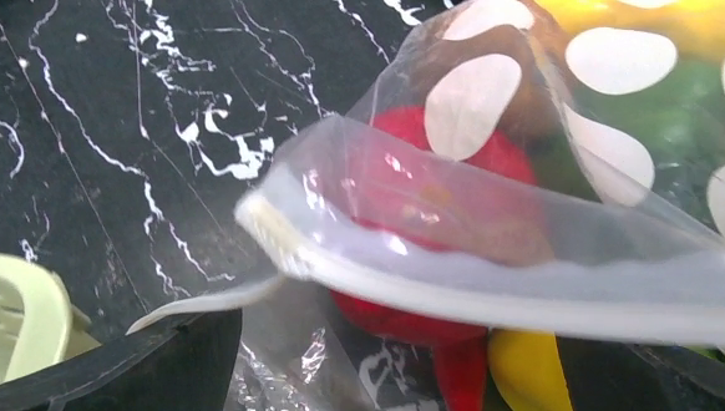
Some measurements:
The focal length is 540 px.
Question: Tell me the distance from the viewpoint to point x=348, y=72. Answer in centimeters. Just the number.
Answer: 26.9

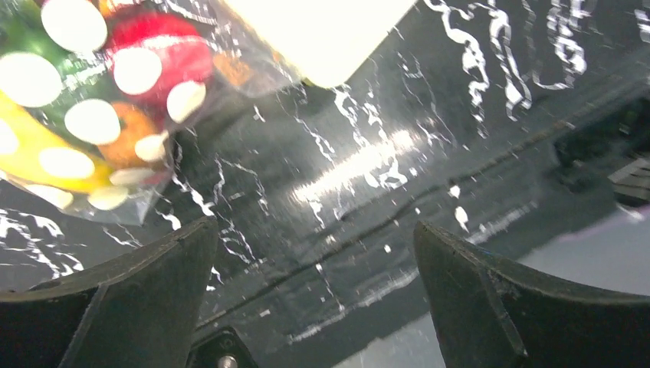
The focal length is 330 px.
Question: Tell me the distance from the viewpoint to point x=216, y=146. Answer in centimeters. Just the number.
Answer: 32.0

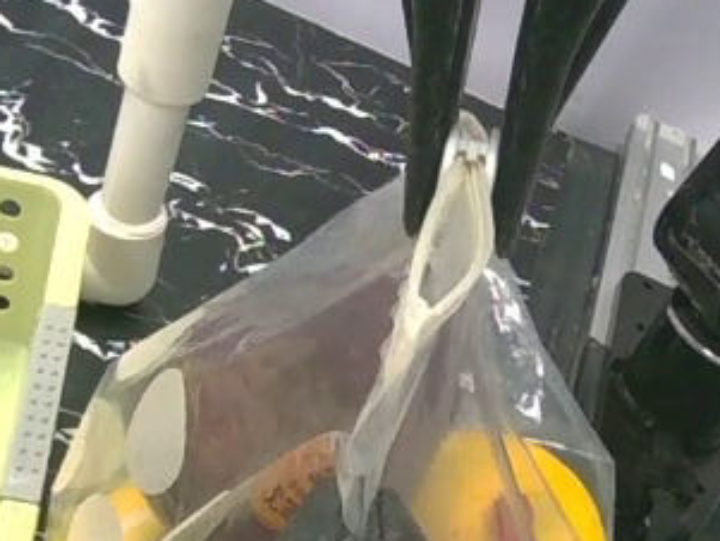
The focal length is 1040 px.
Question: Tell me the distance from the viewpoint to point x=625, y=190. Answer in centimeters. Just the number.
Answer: 68.2

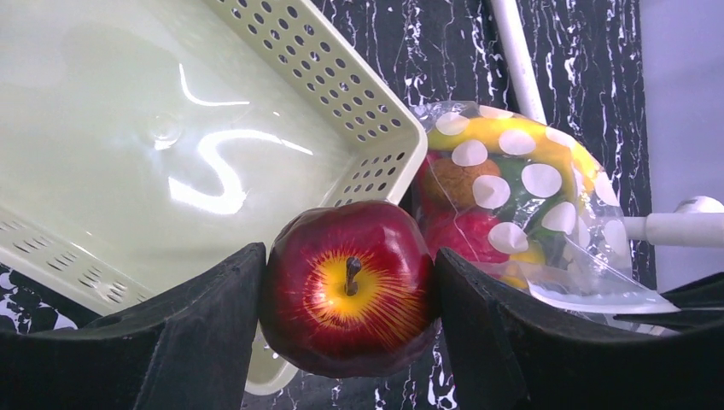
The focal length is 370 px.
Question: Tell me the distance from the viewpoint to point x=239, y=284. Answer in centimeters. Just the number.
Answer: 11.5

